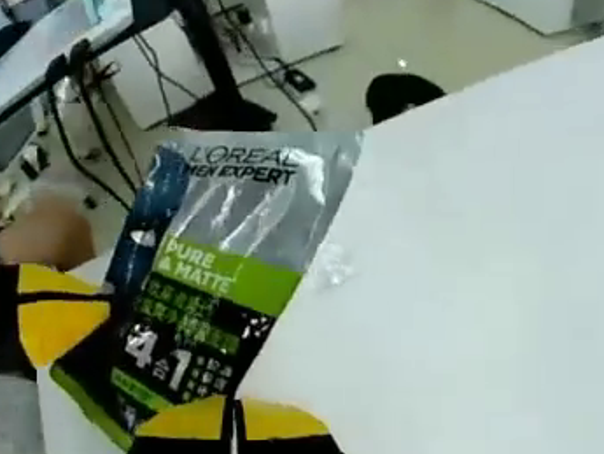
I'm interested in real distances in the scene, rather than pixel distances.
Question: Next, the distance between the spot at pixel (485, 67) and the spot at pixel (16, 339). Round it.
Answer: 2.09 meters

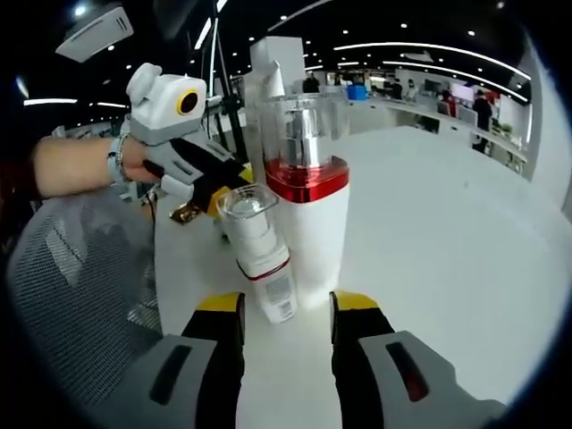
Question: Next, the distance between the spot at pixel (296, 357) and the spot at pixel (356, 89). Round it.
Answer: 3.10 meters

